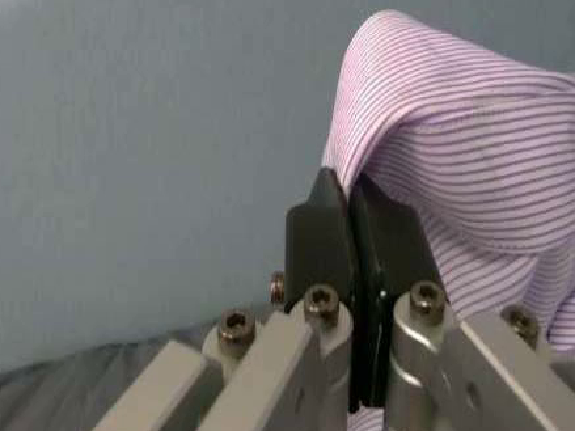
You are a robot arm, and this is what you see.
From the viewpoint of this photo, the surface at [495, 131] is one hundred twenty-four millimetres away.
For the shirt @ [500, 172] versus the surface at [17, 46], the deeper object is the surface at [17, 46].
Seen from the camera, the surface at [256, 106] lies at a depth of four hundred forty-eight millimetres.
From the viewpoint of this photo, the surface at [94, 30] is four hundred nineteen millimetres away.
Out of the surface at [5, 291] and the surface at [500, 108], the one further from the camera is the surface at [5, 291].
